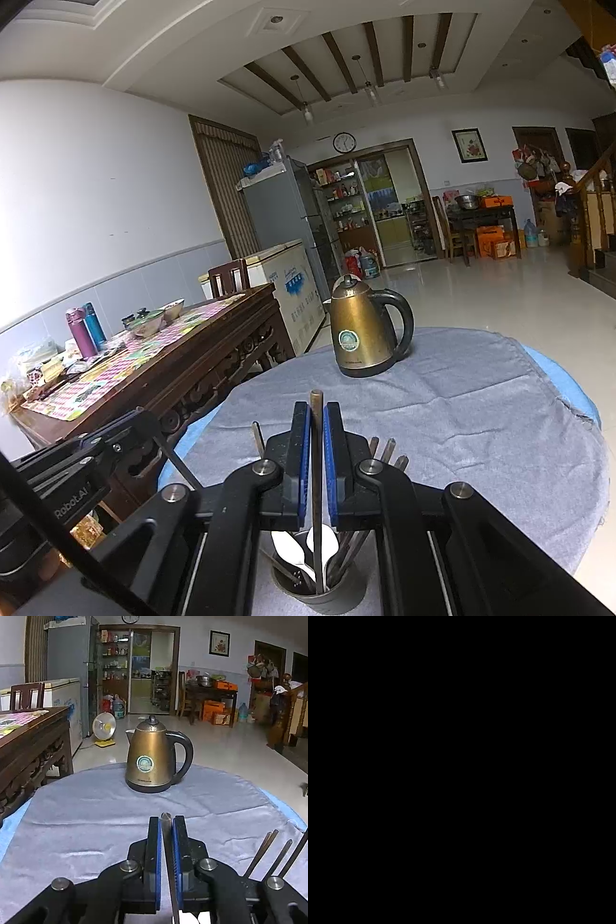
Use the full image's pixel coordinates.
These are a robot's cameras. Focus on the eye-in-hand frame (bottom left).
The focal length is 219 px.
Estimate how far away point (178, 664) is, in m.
4.411
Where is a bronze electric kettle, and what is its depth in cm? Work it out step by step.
Position in the image: (154, 760)
Opposite edges: (158, 792), (160, 721)
Apparent span = sqrt((160 - 158)^2 + (792 - 721)^2) = 71 px
Actual span ≈ 22.5 cm
Distance from the camera = focal length * actual span / apparent span = 219 * 22.5 / 71 = 69.4 cm
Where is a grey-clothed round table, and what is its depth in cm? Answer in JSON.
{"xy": [91, 825], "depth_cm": 53.3}
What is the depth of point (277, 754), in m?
2.936
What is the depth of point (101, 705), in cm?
390.8
